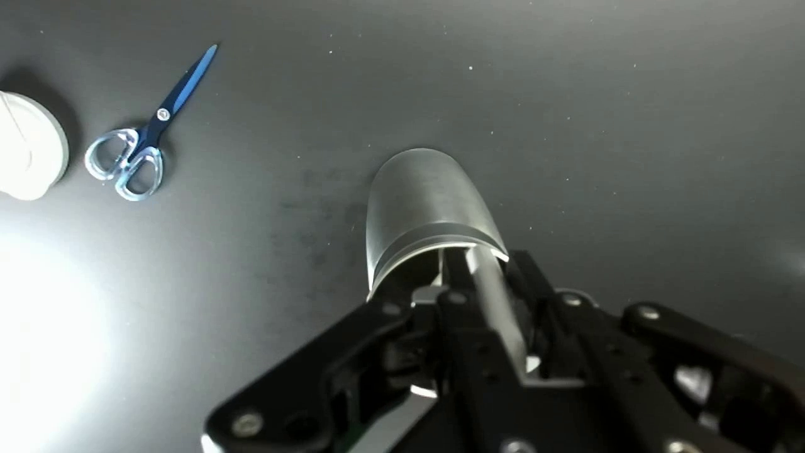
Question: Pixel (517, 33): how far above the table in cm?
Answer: 0.0

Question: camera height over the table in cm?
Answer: 42.4

